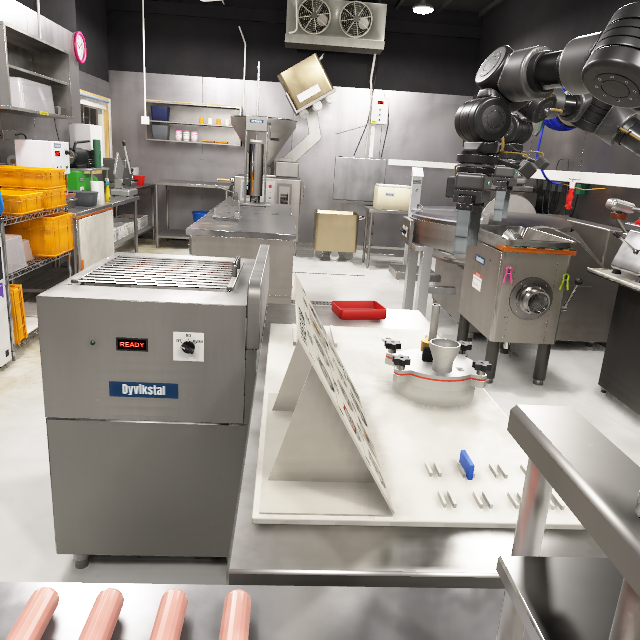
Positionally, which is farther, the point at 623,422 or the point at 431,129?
the point at 431,129

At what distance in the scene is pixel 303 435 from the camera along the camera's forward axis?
0.865 m

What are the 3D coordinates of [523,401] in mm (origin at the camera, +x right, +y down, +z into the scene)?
(1236, 495, 3477)

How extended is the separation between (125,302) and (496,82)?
3.694ft

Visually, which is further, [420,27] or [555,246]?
[420,27]

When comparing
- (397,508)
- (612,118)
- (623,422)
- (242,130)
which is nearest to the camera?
(397,508)

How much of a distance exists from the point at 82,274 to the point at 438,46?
7.777m

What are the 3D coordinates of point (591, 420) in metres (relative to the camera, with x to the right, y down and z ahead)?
(1.551, 0.574, 3.270)

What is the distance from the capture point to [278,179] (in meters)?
7.690

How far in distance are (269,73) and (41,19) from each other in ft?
12.122

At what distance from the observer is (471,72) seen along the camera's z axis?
828.7 centimetres

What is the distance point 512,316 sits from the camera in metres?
3.580

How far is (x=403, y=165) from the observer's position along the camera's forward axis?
28.040 ft

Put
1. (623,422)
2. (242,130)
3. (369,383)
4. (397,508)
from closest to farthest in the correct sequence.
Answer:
(397,508), (369,383), (623,422), (242,130)

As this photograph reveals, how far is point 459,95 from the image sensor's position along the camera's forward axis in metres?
8.362

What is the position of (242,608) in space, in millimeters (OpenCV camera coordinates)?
(-83, 310, 615)

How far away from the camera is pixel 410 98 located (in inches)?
328.29

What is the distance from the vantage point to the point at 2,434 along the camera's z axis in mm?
2702

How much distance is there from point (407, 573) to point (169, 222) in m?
8.468

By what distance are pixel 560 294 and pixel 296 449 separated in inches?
122.47

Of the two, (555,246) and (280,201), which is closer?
(555,246)

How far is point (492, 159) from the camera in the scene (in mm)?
958

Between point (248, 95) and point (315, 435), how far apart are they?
8.159 metres
